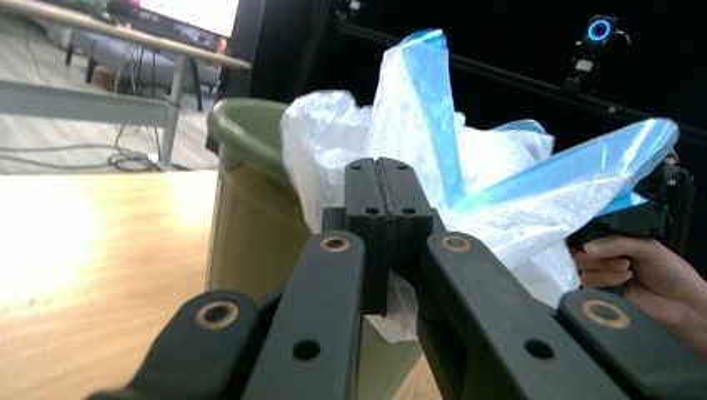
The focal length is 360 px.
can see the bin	1
